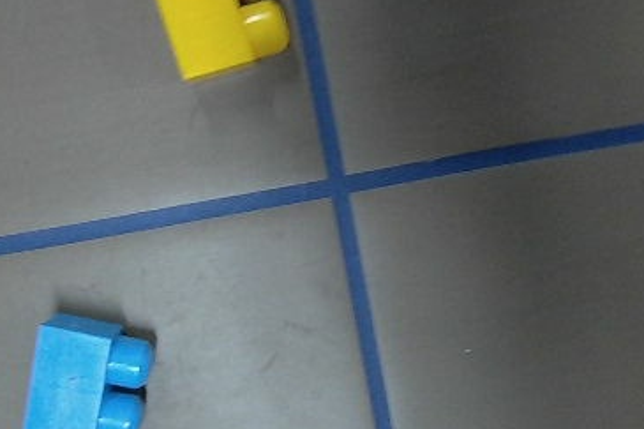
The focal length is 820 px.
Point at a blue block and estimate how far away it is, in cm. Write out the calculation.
Location: (80, 426)
Opposite edges: (29, 401), (140, 421)
Size in pixels = sqrt((140 - 29)^2 + (421 - 401)^2) = 113 px
True size ≈ 5.9 cm
Distance from the camera = focal length * true size / size in pixels = 820 * 5.9 / 113 = 42.8 cm
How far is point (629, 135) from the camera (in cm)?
45.1
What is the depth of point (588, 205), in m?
0.46
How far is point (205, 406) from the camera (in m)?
0.47
